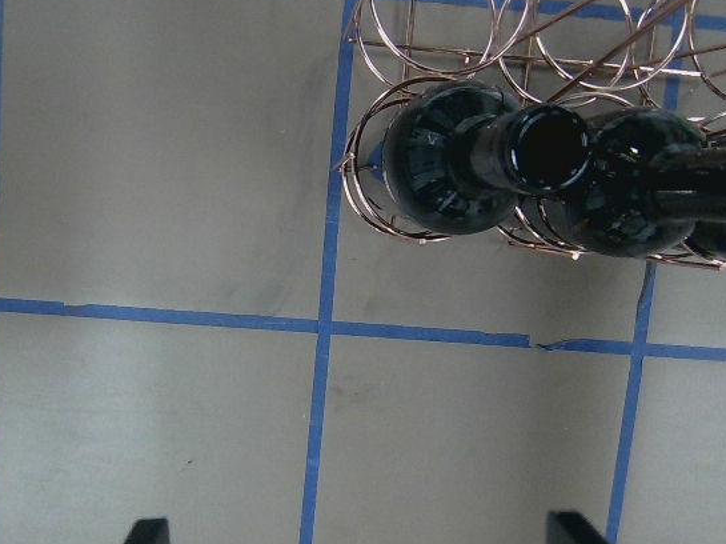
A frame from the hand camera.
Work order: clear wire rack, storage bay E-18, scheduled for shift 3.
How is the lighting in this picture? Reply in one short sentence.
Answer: The lighting is rather dim and flat, but the scene is still easy to make out.
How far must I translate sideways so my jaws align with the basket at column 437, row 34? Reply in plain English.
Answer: From here, 7.8cm to the right.
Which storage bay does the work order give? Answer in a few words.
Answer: Bay E-18
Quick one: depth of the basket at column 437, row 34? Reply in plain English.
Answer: Close to 43.5cm.
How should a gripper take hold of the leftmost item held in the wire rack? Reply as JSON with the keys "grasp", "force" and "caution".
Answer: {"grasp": "close the jaws around the neck and lift along its length", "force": "gentle but firm", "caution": "avoid catching the wire loops or knocking the neighbouring item"}
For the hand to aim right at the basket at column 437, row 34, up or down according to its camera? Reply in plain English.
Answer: Up, in the image.
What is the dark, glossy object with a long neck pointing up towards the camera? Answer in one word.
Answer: Bottle
